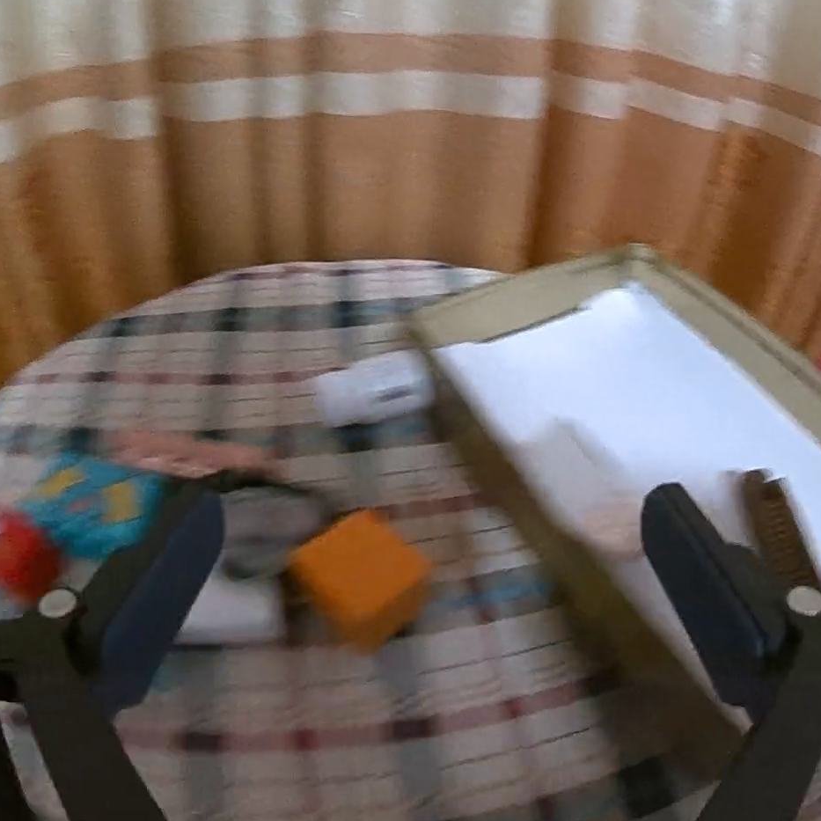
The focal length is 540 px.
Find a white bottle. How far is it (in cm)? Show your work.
Position in the image: (371, 390)
Edge pixels: (363, 359), (381, 422)
Size in pixels = sqrt((381 - 363)^2 + (422 - 359)^2) = 66 px
True size: about 3.6 cm
Distance from the camera = focal length * true size / size in pixels = 540 * 3.6 / 66 = 29.5 cm
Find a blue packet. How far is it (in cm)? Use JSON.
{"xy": [103, 504], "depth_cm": 20.2}
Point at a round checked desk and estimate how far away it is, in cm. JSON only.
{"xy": [305, 724], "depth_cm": 16.6}
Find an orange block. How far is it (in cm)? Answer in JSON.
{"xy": [358, 575], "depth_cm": 18.6}
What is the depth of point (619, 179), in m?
0.562
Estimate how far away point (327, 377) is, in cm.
28.4
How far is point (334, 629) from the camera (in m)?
0.196
